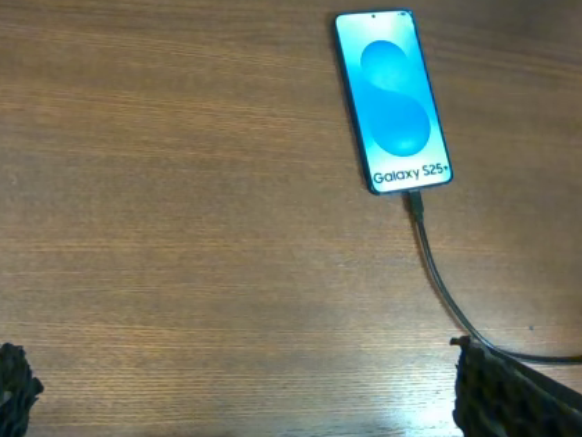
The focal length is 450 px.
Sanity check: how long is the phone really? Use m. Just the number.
0.156
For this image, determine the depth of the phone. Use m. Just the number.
0.373
